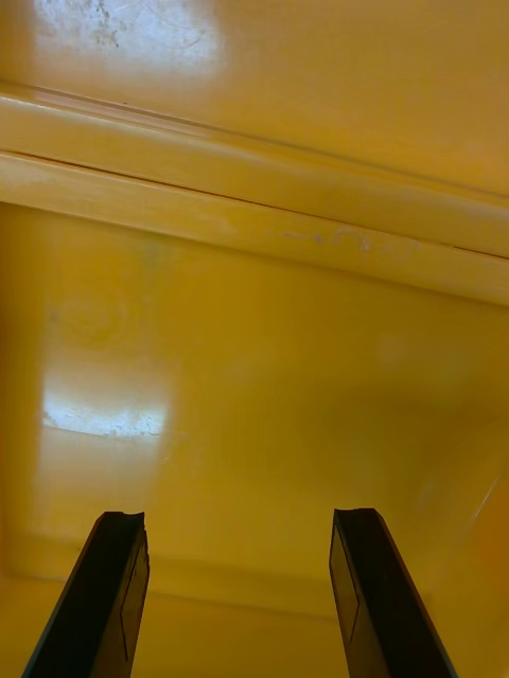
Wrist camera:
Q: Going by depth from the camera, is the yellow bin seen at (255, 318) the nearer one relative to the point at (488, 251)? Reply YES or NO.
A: NO
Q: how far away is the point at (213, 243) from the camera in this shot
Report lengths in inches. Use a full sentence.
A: The range from the camera to the point at (213, 243) is 5.3 inches.
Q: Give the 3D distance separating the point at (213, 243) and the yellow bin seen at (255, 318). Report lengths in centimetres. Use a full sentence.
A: The estimated distance from the yellow bin seen at (255, 318) to the point at (213, 243) is 8.3 centimetres.
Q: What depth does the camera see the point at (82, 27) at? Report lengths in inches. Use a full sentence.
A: The depth of the point at (82, 27) is 6.5 inches.
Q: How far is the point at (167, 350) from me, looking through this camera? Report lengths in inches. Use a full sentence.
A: The camera is separated from the point at (167, 350) by 8.6 inches.
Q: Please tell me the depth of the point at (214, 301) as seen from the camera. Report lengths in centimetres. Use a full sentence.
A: Along the camera's viewing axis, the point at (214, 301) is 20.9 centimetres out.
